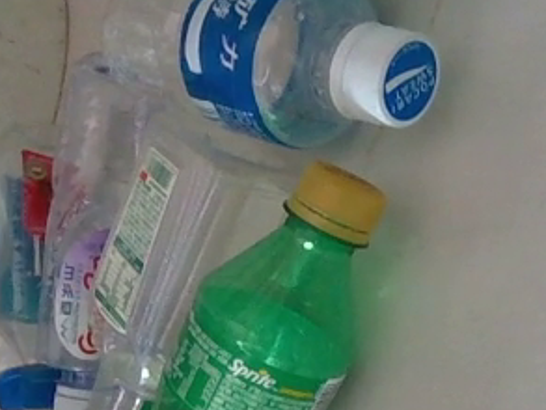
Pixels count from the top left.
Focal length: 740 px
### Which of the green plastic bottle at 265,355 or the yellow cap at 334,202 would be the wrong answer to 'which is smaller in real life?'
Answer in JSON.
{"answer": "the green plastic bottle"}

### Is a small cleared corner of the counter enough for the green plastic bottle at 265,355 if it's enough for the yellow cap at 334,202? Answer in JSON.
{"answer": "no"}

